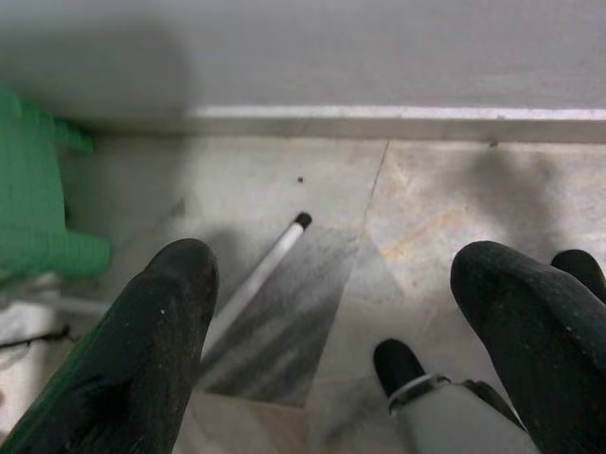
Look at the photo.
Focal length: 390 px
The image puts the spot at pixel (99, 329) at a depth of 6.3 cm.
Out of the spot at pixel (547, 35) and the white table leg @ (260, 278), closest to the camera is the spot at pixel (547, 35).
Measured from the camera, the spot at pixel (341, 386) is 64.1 cm away.
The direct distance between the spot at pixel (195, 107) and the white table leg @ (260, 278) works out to 34.7 cm.
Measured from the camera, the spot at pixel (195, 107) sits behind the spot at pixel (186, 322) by 63.8 cm.
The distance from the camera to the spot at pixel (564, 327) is 6.3 cm.
